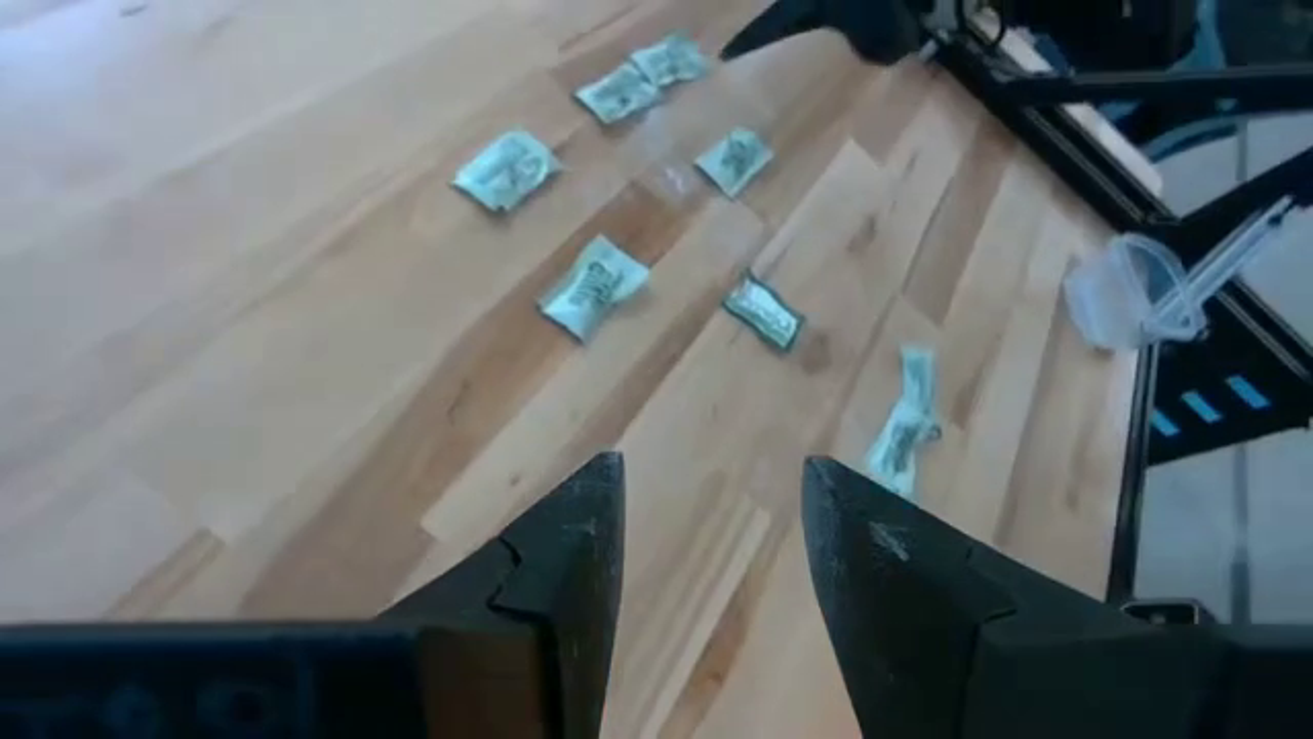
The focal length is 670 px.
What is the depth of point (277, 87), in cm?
31.6
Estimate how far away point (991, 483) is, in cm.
42.2
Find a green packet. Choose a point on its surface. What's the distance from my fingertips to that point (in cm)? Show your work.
Where the fingertips would meet: at (722, 492), depth ≈ 11.0 cm
Green packet: at (604, 278), depth ≈ 34.9 cm
Ahead = object depth - fingertip depth = 34.9 - 11.0 = 23.9 cm
Right of the fingertips ≈ -4.0 cm
Down from the fingertips ≈ -7.0 cm
Straight-line distance = √(ahead² + right² + down²) = √(23.9² + (-4.0)² + (-7.0)²) = 25.2 cm
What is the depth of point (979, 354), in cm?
47.1
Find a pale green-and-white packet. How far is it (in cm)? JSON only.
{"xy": [671, 62], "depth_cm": 45.0}
